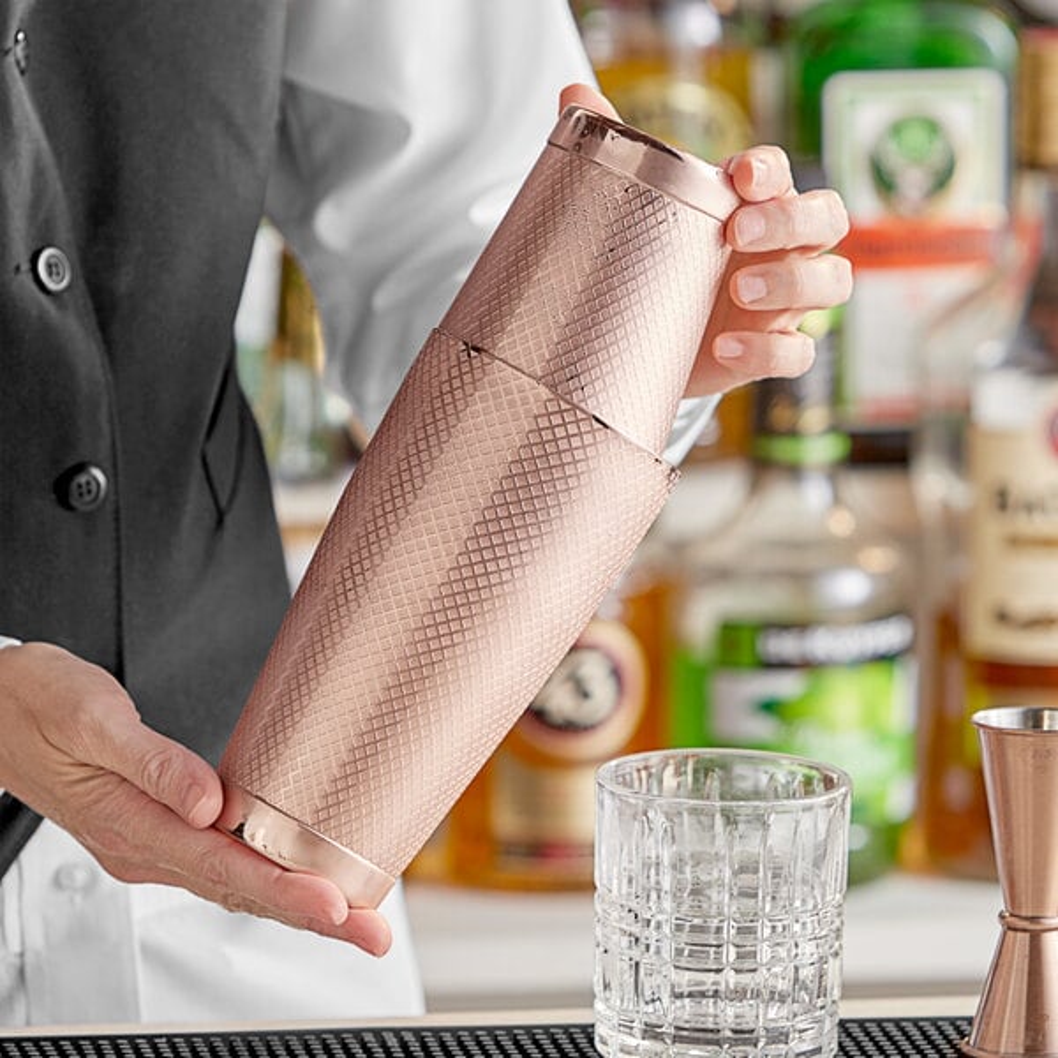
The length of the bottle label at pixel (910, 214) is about 0.5 ft.
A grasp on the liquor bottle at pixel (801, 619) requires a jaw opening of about 0.3 ft.
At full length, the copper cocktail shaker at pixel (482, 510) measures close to 0.8 ft.
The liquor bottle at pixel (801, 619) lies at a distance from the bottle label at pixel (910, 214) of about 0.7 ft.
